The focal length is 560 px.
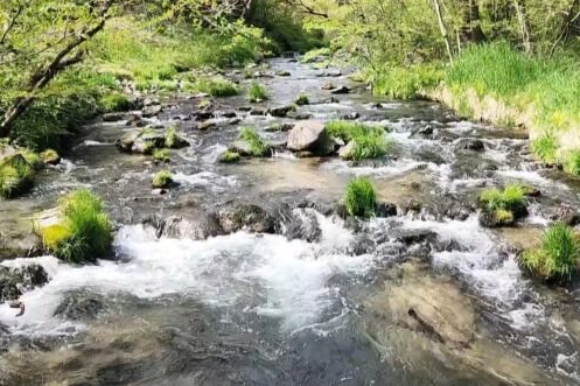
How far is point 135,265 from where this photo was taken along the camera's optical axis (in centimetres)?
847

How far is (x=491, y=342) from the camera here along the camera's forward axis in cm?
627

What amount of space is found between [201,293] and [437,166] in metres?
6.72

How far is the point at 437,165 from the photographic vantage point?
12.4 meters

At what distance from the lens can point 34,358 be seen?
5965 millimetres

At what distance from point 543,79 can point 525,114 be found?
104 centimetres

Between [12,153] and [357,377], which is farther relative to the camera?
[12,153]

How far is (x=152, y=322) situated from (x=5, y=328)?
5.53ft

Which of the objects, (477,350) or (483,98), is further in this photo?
(483,98)

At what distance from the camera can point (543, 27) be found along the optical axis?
19.3 metres

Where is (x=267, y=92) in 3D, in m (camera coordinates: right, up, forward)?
(-0.89, 4.02, 22.63)

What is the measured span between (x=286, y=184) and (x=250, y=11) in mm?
34787

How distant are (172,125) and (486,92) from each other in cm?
932

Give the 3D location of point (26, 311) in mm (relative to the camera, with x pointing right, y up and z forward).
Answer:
(-3279, -1481, 6959)

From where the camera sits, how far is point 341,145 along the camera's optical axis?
14.0 metres

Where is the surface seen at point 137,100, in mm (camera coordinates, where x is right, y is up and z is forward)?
(-5433, 3273, 20078)

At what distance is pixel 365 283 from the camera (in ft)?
25.6

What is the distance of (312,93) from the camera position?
2247 cm

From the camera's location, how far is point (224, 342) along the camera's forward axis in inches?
256

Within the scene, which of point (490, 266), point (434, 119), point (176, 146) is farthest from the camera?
point (434, 119)

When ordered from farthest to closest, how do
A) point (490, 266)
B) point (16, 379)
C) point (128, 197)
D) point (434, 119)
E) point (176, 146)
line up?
point (434, 119) → point (176, 146) → point (128, 197) → point (490, 266) → point (16, 379)

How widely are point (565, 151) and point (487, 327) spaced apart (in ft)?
22.1

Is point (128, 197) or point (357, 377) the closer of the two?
point (357, 377)
